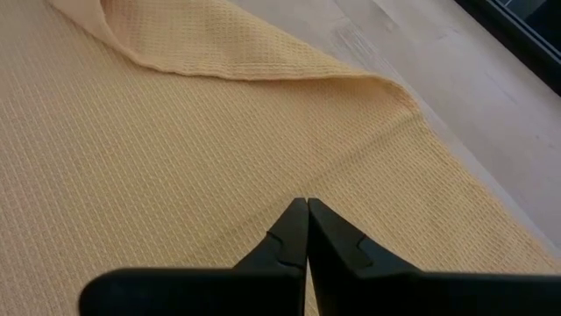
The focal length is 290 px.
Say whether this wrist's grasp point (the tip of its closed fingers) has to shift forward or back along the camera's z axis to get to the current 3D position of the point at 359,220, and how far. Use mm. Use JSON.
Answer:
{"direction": "forward", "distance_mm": 64}

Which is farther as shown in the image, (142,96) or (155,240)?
(142,96)

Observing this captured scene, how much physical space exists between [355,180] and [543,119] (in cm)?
21.7

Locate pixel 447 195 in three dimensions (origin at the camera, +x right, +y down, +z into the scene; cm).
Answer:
(11.7, 2.5, 19.7)

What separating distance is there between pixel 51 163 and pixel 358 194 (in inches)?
6.94

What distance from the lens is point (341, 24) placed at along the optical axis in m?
0.260

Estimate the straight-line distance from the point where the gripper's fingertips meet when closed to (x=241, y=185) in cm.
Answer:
6.7

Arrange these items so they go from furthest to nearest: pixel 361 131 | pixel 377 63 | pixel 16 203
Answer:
pixel 377 63, pixel 361 131, pixel 16 203

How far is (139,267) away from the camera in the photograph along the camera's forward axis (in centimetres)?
13.6

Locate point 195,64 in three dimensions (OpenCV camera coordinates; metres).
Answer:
(-0.061, -0.067, 0.200)

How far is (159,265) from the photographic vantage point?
138mm

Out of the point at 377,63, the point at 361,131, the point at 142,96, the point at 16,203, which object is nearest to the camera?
the point at 16,203

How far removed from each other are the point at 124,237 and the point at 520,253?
246 mm

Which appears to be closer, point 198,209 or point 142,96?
point 198,209

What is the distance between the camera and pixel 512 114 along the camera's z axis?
255 millimetres

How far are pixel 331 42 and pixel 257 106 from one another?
101mm

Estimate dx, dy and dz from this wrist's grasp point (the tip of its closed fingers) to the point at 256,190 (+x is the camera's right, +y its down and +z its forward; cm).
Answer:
(-2.6, 0.0, 5.8)

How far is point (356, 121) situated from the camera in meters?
0.209

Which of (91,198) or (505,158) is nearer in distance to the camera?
(91,198)

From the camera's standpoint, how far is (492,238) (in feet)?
0.619

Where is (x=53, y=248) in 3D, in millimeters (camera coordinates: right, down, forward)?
(-108, 42, 132)

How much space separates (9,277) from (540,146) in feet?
1.216

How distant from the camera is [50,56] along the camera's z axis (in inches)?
6.99

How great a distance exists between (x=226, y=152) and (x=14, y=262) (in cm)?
11.1

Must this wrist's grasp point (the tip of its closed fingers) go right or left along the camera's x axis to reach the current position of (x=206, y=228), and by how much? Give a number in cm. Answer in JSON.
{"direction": "left", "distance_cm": 5.1}

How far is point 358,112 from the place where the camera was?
214mm

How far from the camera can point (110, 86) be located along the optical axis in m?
0.178
